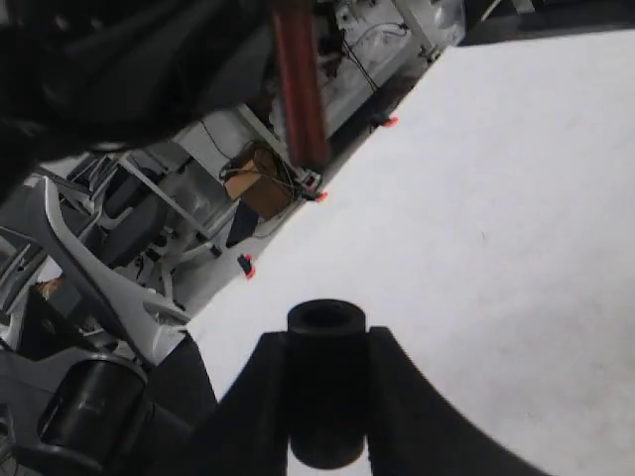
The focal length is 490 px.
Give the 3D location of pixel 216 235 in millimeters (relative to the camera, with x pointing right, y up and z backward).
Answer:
(-628, -89, -2927)

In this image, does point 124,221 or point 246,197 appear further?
point 124,221

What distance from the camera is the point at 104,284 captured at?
99.1 centimetres

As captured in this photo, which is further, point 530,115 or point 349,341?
point 530,115

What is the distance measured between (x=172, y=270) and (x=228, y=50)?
2910 millimetres

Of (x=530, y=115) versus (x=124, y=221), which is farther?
(x=124, y=221)

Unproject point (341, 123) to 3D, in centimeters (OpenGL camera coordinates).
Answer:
(10.5, 50.3, -251.8)

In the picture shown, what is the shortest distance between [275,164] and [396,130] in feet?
6.083

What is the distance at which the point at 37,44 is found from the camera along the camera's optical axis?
127 mm

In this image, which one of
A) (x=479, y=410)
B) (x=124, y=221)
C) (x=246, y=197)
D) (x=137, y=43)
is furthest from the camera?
(x=124, y=221)

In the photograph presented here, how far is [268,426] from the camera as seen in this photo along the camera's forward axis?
2.94 inches

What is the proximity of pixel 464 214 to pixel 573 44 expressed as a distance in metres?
0.274

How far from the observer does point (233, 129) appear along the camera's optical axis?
2.698m

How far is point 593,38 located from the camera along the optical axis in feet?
1.899

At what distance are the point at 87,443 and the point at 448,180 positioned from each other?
0.443 meters

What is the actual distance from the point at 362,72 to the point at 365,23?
709 millimetres

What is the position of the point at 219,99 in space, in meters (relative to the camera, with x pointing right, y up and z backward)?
(-0.033, 0.039, -0.157)

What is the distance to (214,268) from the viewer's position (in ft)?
8.725

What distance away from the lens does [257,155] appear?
2516 mm

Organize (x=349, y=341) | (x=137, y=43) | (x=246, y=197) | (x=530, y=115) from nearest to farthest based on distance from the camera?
1. (x=349, y=341)
2. (x=137, y=43)
3. (x=530, y=115)
4. (x=246, y=197)

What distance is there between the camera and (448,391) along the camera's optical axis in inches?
15.01

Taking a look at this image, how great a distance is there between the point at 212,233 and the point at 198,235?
12.5 cm

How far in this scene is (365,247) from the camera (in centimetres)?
58.7
